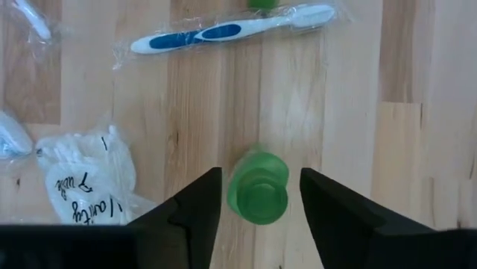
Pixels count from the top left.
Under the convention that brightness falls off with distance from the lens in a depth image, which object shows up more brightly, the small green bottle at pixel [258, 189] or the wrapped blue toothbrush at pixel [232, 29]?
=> the small green bottle
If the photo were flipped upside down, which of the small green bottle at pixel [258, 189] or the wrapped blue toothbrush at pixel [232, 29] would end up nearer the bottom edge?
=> the wrapped blue toothbrush
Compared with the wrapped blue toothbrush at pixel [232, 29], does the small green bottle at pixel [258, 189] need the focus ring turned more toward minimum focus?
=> yes
